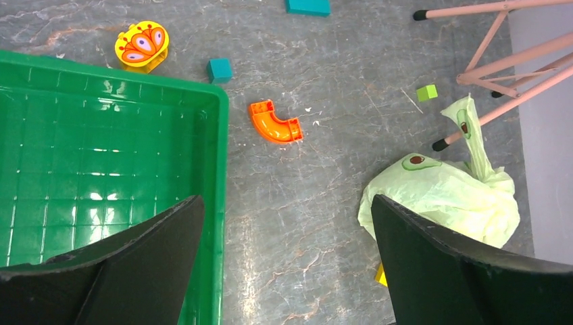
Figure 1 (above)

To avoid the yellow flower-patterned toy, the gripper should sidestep right.
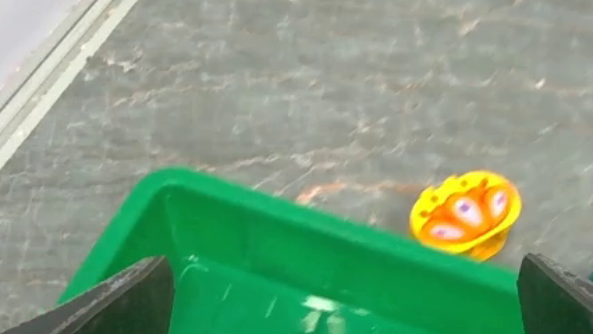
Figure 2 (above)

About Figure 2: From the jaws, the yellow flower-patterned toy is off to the right as seen in the photo.
